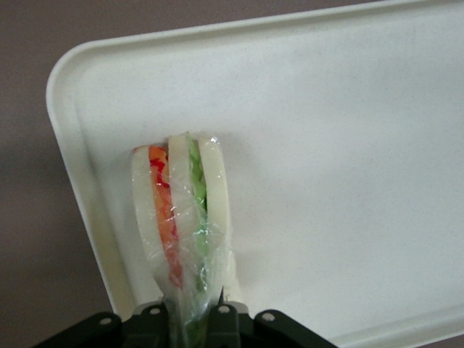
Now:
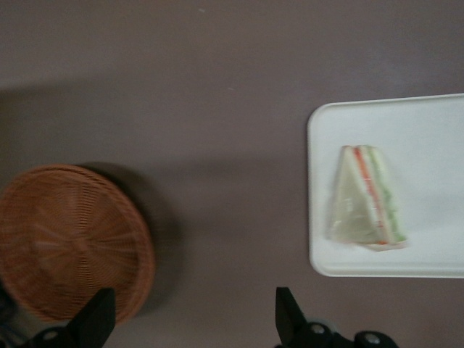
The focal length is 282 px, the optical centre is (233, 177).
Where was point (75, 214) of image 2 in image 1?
out of view
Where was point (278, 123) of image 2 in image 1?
out of view
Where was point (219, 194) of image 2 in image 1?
out of view
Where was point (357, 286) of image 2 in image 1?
out of view
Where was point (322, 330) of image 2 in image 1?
on the gripper
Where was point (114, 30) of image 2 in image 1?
out of view
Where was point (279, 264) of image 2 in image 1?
out of view
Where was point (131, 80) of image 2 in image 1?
out of view
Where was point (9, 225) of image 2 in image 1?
out of view
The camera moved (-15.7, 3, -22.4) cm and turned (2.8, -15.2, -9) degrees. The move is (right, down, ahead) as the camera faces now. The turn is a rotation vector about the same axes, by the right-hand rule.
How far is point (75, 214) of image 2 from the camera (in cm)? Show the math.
In image 1: out of view, so can't triangulate
Depth ~ 48.9 cm
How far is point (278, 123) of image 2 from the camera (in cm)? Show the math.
In image 1: out of view, so can't triangulate
Depth ~ 42.3 cm
